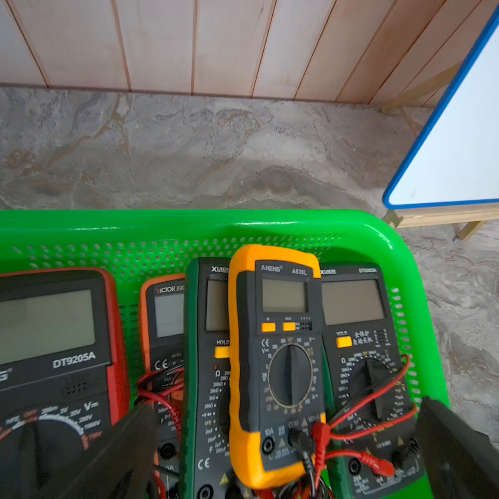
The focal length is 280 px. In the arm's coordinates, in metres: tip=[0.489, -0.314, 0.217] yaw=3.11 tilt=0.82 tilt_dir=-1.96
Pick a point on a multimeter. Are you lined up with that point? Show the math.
Multimeter: pixel (276, 366)
Going straight down, the gripper lands at: (238, 383)
Offset right in the picture ≈ 0.023 m
Offset up in the picture ≈ 0.009 m
Picture right, in the arm's axes = (cos(yaw), sin(yaw)) = (cos(3.11), sin(3.11)) = (-1.000, 0.032)
Picture up, in the arm's axes = (-sin(yaw), cos(yaw)) = (-0.032, -1.000)
Move = offset right × picture right + offset up × picture up = 0.023 × (-1.000, 0.032) + 0.009 × (-0.032, -1.000) = (-0.023, -0.008) m
Target = tip + move = (0.489, -0.314) + (-0.023, -0.008) = (0.466, -0.322) m
Distance to move = √((-0.023)² + (-0.008)²) = 0.024 m
Lined up (within 0.02 m)? 0.024 ≥ 0.02, so no
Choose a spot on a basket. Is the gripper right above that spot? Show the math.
Basket: pixel (153, 228)
Going straight down, the gripper lands at: (238, 383)
Offset right in the picture ≈ -0.060 m
Offset up in the picture ≈ 0.091 m
Picture right, in the arm's axes = (cos(yaw), sin(yaw)) = (cos(3.11), sin(3.11)) = (-1.000, 0.032)
Picture up, in the arm's axes = (-sin(yaw), cos(yaw)) = (-0.032, -1.000)
Move = offset right × picture right + offset up × picture up = -0.060 × (-1.000, 0.032) + 0.091 × (-0.032, -1.000) = (0.057, -0.093) m
Target = tip + move = (0.489, -0.314) + (0.057, -0.093) = (0.546, -0.407) m
Distance to move = √(0.057² + (-0.093)²) = 0.109 m
Lined up (within 0.02 m)? 0.109 ≥ 0.02, so no
